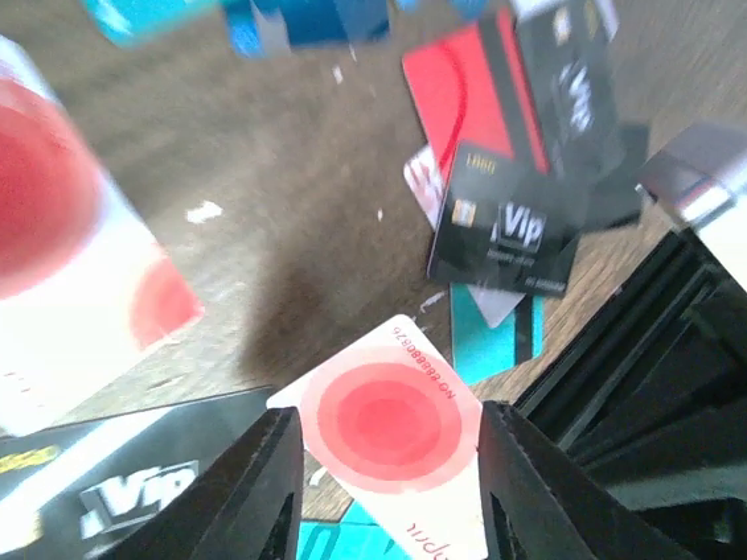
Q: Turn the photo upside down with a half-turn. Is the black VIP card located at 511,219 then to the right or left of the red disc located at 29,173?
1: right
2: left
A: 2
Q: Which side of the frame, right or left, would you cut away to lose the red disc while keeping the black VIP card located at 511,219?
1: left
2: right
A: 1
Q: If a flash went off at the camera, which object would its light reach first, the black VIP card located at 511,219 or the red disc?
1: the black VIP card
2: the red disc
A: 2
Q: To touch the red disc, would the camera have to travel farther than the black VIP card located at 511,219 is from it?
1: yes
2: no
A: 2
